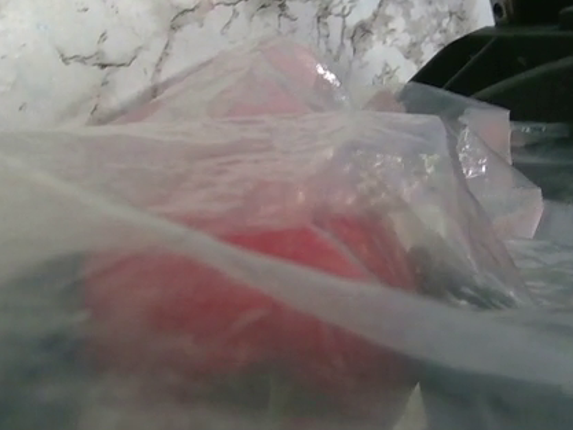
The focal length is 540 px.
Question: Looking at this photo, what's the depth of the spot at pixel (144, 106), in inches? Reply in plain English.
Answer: The distance between the lens and the spot at pixel (144, 106) is 7.9 in.

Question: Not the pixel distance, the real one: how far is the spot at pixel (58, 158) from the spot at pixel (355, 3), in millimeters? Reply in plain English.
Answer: The direct distance between the spot at pixel (58, 158) and the spot at pixel (355, 3) works out to 211 mm.

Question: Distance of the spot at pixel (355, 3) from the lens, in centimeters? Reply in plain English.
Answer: The estimated depth of the spot at pixel (355, 3) from the camera is 30.9 cm.

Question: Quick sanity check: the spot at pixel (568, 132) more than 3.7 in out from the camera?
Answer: Yes

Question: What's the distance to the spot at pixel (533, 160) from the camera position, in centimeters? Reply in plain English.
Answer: The estimated depth of the spot at pixel (533, 160) from the camera is 17.1 cm.

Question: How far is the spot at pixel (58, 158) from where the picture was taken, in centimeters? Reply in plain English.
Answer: The spot at pixel (58, 158) is at a depth of 16.3 cm.

